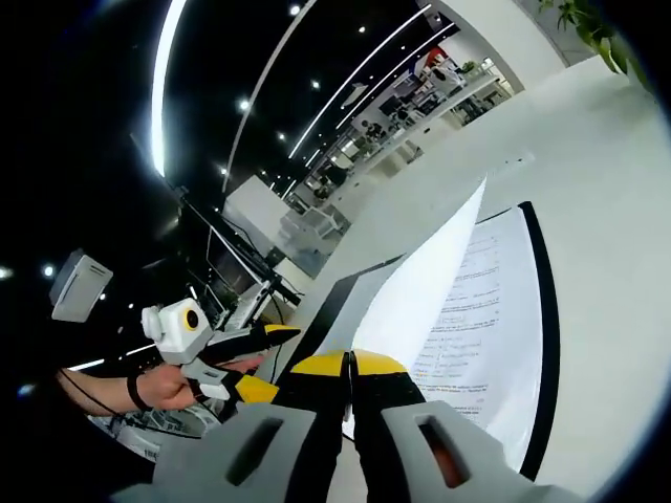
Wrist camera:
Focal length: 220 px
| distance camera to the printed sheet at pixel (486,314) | 17.4 cm |
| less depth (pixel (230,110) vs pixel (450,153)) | Pixel (450,153) |
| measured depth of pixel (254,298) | 61.3 cm |
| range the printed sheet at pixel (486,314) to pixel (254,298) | 59.9 cm |
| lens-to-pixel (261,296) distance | 61.3 cm |
